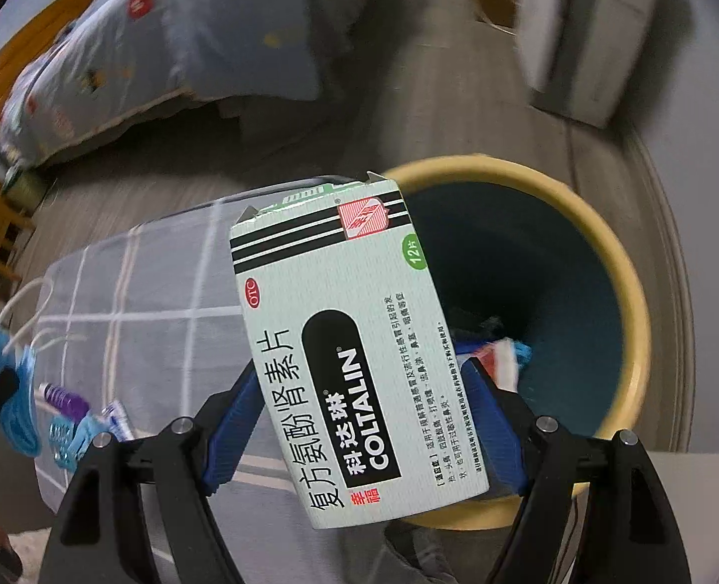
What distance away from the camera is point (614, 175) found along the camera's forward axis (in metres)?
0.488

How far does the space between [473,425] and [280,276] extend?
0.087m

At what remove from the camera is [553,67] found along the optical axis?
1.481 ft

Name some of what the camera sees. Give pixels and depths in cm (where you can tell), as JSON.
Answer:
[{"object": "yellow-rimmed bin", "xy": [633, 310]}, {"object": "green medicine box", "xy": [354, 355], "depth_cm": 10.2}]

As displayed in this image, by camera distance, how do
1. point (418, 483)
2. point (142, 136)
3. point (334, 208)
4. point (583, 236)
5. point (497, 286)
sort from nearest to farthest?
point (418, 483) < point (334, 208) < point (583, 236) < point (497, 286) < point (142, 136)

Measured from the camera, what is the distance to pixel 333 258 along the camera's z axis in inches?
4.30

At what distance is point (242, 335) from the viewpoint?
0.226 m

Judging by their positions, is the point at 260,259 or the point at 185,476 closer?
the point at 185,476

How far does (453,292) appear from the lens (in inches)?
15.28

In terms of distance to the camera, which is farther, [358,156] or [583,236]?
[358,156]

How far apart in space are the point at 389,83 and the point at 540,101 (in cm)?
39.7

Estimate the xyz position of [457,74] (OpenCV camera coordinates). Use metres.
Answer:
(0.266, -0.597, 0.656)

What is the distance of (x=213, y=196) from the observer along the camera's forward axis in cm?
60.0

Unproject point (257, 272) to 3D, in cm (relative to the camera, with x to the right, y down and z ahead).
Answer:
(-3.8, -0.7, 11.0)

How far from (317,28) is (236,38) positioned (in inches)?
9.99

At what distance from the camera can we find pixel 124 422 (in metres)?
0.213

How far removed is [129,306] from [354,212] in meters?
0.288

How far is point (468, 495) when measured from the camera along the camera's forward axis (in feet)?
0.298
